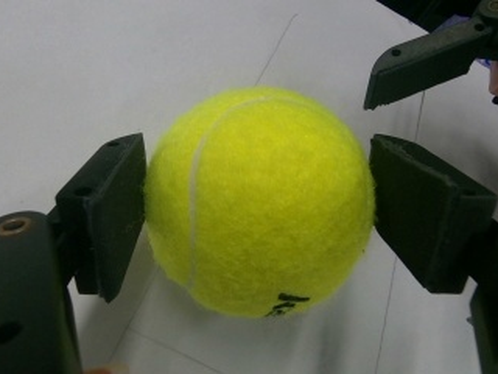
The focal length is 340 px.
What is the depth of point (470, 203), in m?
0.07
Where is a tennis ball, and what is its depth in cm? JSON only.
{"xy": [260, 197], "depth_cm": 6.8}
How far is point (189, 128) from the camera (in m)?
0.08
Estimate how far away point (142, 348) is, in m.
0.11
